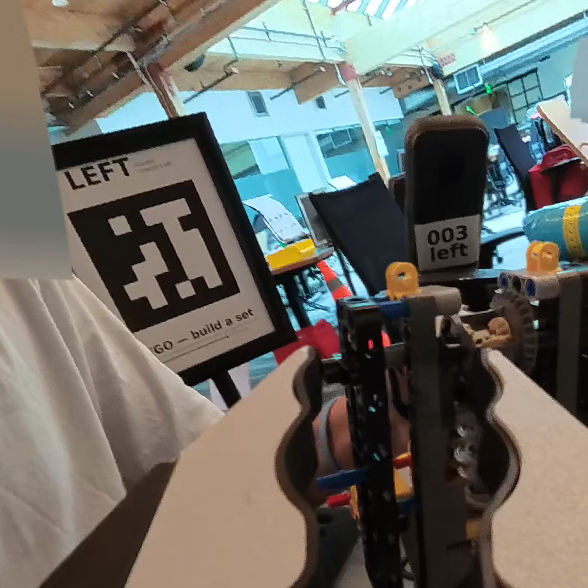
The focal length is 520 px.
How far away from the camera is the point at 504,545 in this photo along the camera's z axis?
0.065m

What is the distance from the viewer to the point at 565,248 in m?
0.987

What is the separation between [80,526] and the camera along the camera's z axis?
0.369 metres

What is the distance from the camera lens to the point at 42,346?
40.2 cm

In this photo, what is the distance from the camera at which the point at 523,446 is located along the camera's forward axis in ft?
0.279

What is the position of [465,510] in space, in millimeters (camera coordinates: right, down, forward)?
(54, 69, 146)

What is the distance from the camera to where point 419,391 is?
0.461 feet

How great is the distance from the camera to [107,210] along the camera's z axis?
2.348 ft

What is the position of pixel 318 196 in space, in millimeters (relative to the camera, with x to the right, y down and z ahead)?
(85, -228, 1431)

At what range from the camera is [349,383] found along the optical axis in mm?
148

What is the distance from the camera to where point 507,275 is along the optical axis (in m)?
0.160
